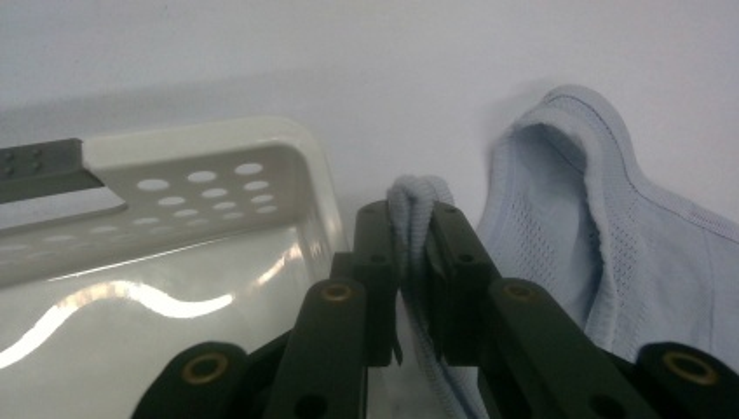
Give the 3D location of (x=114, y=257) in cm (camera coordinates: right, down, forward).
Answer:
(-11.5, 2.1, 16.9)

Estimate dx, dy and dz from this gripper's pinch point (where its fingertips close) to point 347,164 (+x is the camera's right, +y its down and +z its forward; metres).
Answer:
(-0.021, -0.031, 0.089)

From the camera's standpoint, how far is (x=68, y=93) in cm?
18.6

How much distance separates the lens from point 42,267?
0.519 feet

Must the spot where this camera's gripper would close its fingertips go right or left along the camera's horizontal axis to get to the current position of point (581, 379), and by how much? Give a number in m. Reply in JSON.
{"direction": "right", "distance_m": 0.019}

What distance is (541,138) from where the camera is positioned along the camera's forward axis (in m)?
0.215

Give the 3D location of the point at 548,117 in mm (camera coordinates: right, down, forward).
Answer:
(95, -49, 201)

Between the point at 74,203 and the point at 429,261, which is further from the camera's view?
the point at 74,203

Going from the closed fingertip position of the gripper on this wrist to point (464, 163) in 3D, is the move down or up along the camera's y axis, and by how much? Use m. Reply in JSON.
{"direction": "up", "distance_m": 0.034}

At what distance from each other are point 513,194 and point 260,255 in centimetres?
13.8

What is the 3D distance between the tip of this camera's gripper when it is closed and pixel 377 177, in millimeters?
94

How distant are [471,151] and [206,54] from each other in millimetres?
155

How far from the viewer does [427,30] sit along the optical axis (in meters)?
0.228

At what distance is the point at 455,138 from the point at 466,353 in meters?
0.157

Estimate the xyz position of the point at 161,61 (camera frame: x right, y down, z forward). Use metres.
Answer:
(-0.109, -0.077, 0.197)

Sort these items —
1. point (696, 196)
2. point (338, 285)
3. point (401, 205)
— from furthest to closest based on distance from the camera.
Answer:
point (696, 196)
point (401, 205)
point (338, 285)

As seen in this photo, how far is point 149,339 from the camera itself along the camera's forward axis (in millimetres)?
168

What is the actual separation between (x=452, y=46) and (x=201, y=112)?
0.149m

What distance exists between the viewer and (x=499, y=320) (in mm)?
66

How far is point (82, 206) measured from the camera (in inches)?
4.75

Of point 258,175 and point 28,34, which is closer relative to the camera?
point 258,175

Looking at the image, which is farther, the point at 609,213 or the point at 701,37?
the point at 701,37

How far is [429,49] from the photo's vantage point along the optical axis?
0.225 meters

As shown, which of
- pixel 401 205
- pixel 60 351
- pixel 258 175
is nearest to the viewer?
pixel 401 205

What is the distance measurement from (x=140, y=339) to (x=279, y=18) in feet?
0.589

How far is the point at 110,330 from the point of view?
167 mm

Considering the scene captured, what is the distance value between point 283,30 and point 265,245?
0.121 m
